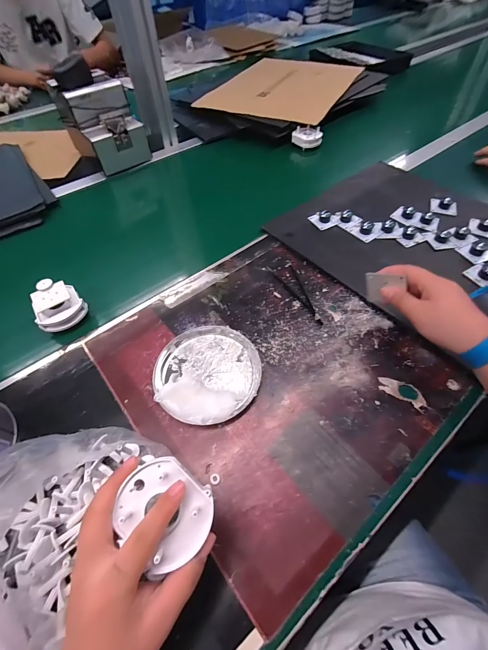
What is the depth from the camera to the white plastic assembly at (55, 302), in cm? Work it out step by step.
Edge pixels: (31, 305), (88, 306)
Actual size across the line of sight ≈ 8.0 cm
Apparent size = sqrt((88 - 31)^2 + (306 - 305)^2) = 57 px
Focal length ≈ 290 px
Distance = focal length * actual size / apparent size = 290 * 8.0 / 57 = 40.7 cm
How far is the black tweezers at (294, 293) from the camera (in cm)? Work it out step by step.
Edge pixels: (268, 267), (323, 325)
Actual size across the line of sight ≈ 12.0 cm
Apparent size = sqrt((323 - 268)^2 + (325 - 267)^2) = 80 px
Distance = focal length * actual size / apparent size = 290 * 12.0 / 80 = 43.5 cm
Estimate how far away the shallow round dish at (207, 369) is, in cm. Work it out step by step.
Edge pixels: (152, 374), (262, 374)
Actual size across the line of sight ≈ 13.4 cm
Apparent size = 262 - 152 = 110 px
Distance = focal length * actual size / apparent size = 290 * 13.4 / 110 = 35.3 cm
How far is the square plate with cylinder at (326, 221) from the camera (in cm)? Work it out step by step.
Edge pixels: (311, 223), (340, 212)
Actual size across the line of sight ≈ 5.6 cm
Apparent size = sqrt((340 - 311)^2 + (223 - 212)^2) = 31 px
Distance = focal length * actual size / apparent size = 290 * 5.6 / 31 = 52.4 cm
